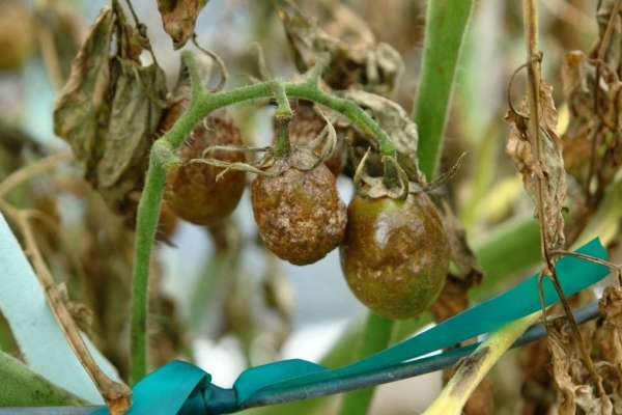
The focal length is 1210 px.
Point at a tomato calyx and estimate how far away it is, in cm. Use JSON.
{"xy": [280, 151], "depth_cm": 34.4}
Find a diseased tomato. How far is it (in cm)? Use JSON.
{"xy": [395, 254], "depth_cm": 35.3}
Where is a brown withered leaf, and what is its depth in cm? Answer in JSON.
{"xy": [540, 167], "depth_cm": 33.9}
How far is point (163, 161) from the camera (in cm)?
33.8
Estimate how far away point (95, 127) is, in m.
0.40
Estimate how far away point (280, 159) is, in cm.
34.5
